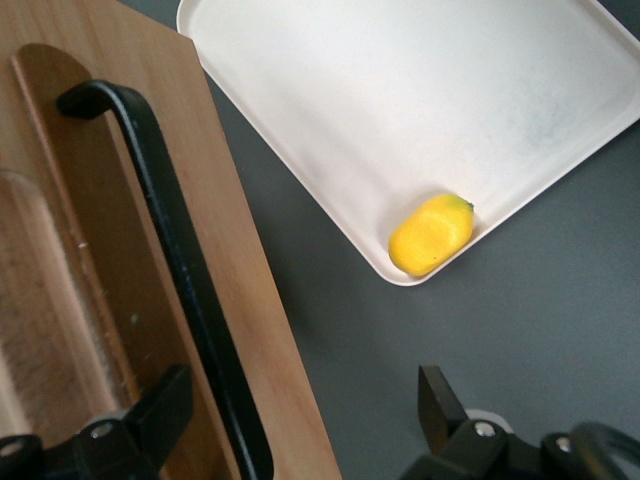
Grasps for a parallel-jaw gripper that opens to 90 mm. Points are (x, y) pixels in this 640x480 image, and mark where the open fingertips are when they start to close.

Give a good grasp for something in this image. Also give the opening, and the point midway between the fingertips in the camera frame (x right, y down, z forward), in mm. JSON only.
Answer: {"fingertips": [[406, 202], [459, 262]], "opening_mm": 71, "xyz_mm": [97, -8, 347]}

